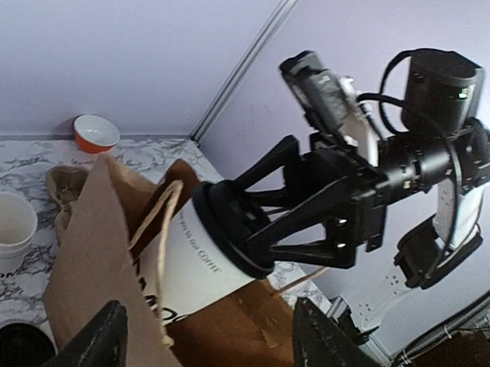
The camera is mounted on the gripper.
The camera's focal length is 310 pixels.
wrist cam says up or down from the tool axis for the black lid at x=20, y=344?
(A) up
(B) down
B
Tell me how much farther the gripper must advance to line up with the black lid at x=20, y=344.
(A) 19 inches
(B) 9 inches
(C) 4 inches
C
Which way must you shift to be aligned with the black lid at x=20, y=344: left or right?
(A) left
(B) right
A
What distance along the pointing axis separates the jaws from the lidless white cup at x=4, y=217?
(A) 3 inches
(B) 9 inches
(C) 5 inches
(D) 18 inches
B
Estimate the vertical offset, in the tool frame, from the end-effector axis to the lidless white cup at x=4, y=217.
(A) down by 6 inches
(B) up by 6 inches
A
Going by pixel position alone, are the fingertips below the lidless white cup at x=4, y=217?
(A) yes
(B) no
A
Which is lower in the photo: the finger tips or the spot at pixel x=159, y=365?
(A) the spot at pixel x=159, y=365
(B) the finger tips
A
